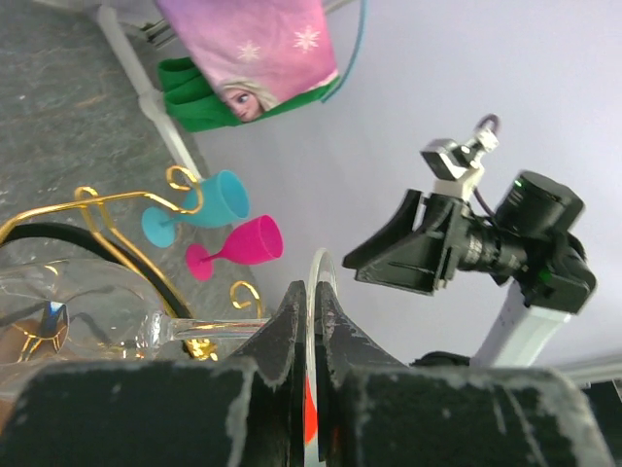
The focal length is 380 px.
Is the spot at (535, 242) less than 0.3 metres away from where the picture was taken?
no
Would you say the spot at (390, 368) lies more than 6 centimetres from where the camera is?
no
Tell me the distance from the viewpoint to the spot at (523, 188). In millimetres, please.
376 millimetres
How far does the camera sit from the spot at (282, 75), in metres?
0.629 metres
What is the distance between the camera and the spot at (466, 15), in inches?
27.1 inches
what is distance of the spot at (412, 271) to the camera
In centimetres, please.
39.0 centimetres
